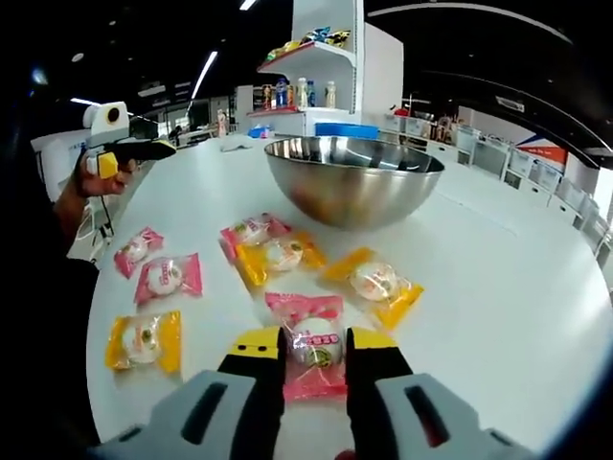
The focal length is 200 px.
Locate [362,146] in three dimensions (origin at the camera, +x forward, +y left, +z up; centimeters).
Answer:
(27.8, -7.0, 12.7)

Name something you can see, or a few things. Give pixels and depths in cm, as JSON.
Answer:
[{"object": "steel bowl", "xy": [352, 178], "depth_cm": 13.6}, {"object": "pink-wrapped marshmallow", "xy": [314, 347], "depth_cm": 9.4}]

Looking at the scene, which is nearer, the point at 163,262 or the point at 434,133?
the point at 163,262

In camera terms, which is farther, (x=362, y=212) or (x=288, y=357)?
(x=362, y=212)

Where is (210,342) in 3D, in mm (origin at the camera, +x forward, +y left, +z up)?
(109, 72, -76)

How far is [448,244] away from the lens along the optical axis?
0.679 ft

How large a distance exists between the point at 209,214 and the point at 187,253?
9.0cm

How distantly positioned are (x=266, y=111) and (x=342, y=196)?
45.65 inches

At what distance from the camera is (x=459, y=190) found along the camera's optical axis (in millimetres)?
388

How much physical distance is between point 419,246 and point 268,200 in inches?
8.54

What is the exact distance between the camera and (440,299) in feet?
0.463

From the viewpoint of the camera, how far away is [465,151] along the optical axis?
5.131 ft

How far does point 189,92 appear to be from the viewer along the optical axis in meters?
4.475

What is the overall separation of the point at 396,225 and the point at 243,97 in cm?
798.6

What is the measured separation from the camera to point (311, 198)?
167mm

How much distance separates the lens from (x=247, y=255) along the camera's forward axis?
0.552ft

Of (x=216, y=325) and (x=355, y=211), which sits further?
(x=355, y=211)

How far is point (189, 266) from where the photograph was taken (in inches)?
6.33
